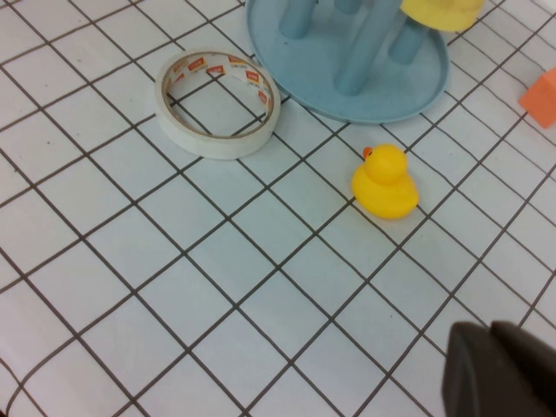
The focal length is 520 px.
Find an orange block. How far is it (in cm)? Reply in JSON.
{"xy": [539, 100], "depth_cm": 45.7}
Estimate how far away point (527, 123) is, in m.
0.463
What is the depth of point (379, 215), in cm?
37.7
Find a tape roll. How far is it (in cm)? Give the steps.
Pixel: (180, 69)
Opposite edges: (157, 104), (280, 104)
Apparent span = 280 - 157 = 123 px
Real span ≈ 8.9 cm
Depth = focal length * real span / apparent span = 520 * 8.9 / 123 = 37.6 cm
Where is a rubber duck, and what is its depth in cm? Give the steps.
Pixel: (383, 186)
Opposite edges: (371, 149), (394, 218)
Apparent span = sqrt((394 - 371)^2 + (218 - 149)^2) = 73 px
Real span ≈ 5.2 cm
Depth = focal length * real span / apparent span = 520 * 5.2 / 73 = 37.0 cm
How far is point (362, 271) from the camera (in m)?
0.356
